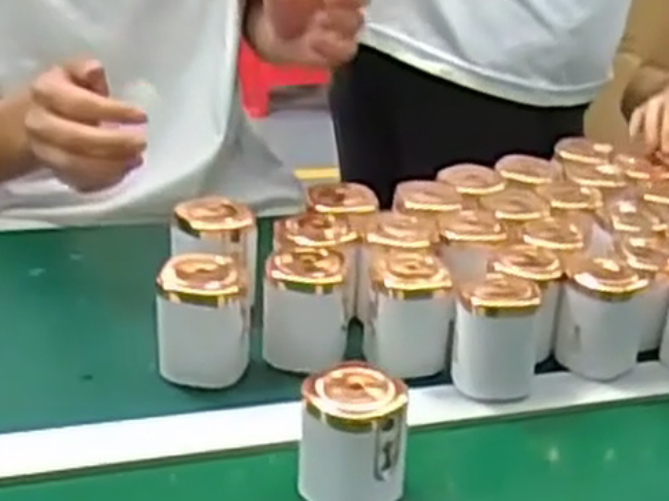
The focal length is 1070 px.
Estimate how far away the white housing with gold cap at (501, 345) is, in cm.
73.7
